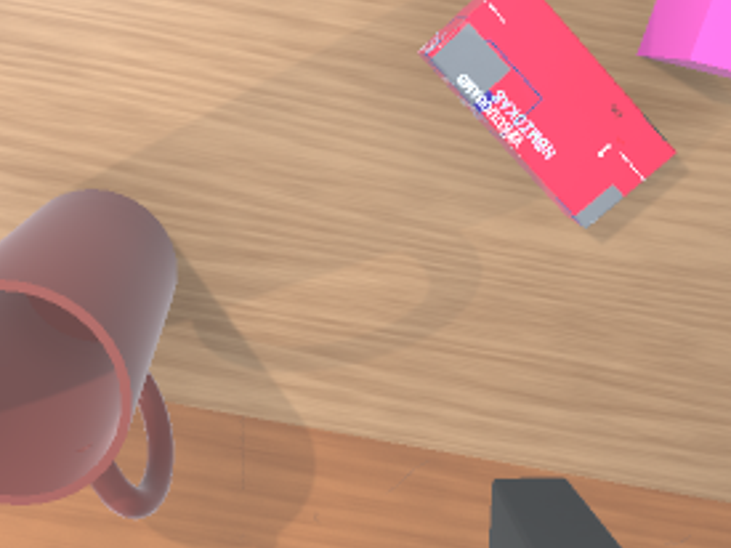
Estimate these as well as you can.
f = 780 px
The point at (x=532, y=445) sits thirty-six centimetres from the camera.
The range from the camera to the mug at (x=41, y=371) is twenty-eight centimetres.
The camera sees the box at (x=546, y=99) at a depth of twenty-nine centimetres.
